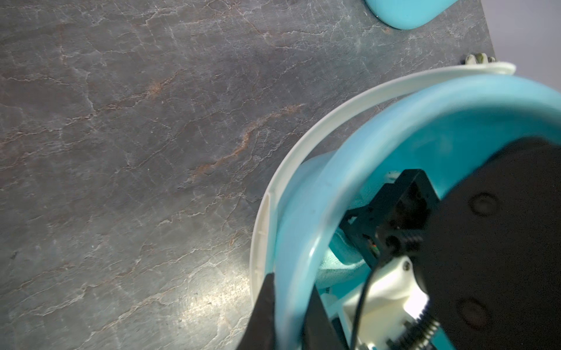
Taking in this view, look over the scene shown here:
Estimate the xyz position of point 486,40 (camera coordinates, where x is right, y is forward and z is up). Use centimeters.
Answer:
(45.5, 43.8, 27.7)

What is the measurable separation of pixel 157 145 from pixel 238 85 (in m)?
0.119

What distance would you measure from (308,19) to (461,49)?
34.9 centimetres

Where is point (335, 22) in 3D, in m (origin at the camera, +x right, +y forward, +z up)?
(0.084, 0.310, 0.222)

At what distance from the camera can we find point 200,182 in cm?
23.1

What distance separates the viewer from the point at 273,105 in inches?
10.52

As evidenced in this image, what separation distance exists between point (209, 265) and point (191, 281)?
2.3 centimetres

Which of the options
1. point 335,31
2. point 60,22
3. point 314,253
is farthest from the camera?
point 335,31

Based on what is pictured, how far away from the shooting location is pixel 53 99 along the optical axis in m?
0.197

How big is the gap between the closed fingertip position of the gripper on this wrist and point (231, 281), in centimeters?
16.6

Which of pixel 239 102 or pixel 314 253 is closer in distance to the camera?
pixel 314 253

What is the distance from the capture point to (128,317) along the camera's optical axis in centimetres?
20.0

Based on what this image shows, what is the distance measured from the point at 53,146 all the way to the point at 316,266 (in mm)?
275

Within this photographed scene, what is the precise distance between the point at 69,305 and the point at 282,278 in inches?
9.87

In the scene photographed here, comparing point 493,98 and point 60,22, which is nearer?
point 493,98

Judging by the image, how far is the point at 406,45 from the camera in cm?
35.5

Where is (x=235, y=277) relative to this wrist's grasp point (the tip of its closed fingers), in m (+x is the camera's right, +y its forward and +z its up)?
(-0.055, 0.139, -0.067)

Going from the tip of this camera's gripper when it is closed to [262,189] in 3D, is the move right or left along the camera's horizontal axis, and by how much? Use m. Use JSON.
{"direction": "left", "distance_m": 0.025}

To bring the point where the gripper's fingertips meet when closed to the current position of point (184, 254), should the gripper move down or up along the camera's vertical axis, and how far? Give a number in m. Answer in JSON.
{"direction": "down", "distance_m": 0.036}

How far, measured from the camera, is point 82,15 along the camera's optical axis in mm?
210

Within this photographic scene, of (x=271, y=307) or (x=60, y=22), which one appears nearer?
(x=271, y=307)

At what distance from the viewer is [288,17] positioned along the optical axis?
0.285 metres

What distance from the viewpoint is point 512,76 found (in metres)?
0.074

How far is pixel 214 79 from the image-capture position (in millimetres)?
246

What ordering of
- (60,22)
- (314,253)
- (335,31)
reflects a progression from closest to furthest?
(314,253) < (60,22) < (335,31)

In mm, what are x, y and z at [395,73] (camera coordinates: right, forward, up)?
(196, 341, 162)

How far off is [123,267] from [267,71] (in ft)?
0.891
